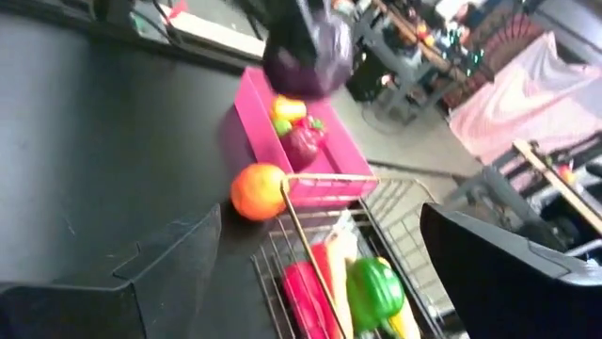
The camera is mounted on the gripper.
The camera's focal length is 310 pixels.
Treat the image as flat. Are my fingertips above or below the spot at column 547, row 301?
The fingertips appear above the spot at column 547, row 301 in the image.
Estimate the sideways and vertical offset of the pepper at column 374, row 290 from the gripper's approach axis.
Move the gripper 0.075 m to the right and 0.198 m down.
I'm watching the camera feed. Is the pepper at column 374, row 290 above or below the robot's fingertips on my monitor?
In the camera image, the pepper at column 374, row 290 is below the robot's fingertips.
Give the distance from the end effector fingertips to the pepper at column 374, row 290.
Around 0.279 m, I'd say.
